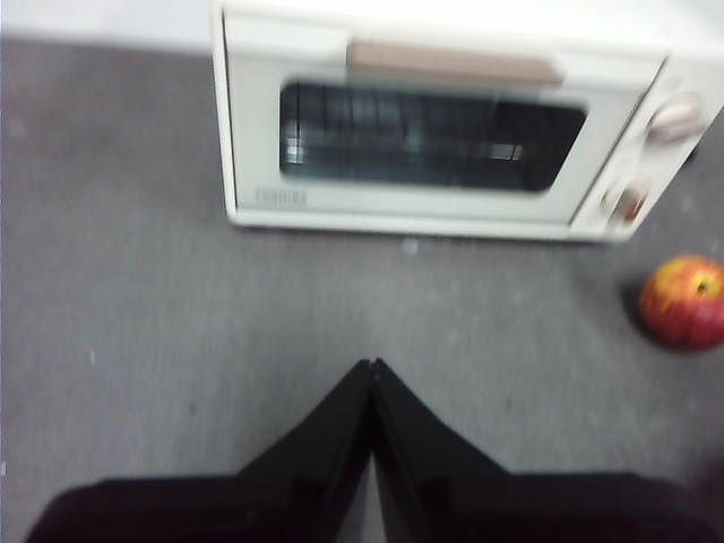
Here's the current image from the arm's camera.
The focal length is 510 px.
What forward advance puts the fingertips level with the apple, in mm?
approx. 260 mm
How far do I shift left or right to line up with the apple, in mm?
right 238 mm
